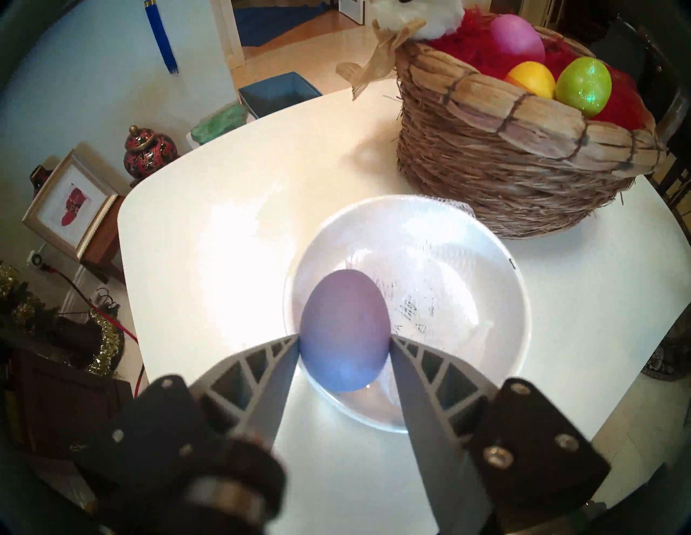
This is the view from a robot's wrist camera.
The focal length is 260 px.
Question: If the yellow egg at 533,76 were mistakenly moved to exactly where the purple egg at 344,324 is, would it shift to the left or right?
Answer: left

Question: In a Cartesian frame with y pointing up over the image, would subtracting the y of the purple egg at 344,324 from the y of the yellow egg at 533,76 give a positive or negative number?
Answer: positive

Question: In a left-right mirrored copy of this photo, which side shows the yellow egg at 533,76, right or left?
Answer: left

